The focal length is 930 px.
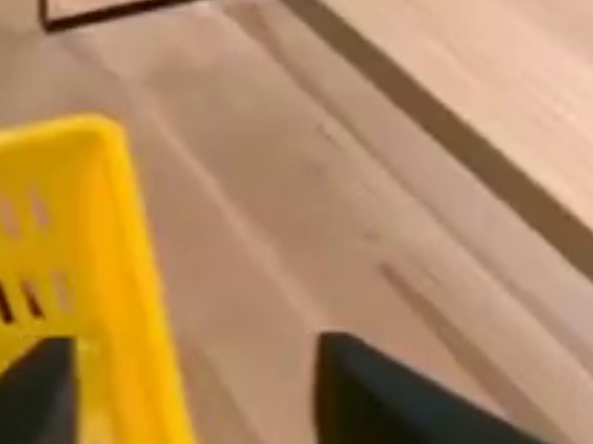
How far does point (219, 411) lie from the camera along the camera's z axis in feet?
1.15

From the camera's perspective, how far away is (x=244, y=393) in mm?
359

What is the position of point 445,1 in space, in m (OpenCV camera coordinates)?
(0.044, -0.069, 0.301)

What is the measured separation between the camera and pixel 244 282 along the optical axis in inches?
15.84

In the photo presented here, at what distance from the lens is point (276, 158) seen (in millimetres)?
467

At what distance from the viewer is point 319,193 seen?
45.2cm

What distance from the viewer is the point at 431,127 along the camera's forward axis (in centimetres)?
26.7

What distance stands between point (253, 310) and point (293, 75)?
0.18 metres

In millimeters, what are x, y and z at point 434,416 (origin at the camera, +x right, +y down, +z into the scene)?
(11, 17, 85)

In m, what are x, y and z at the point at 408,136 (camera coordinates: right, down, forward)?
(0.054, -0.044, 0.497)

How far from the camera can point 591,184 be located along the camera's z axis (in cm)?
24.3

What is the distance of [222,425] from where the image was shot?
347mm

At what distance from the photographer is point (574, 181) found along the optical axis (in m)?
0.24
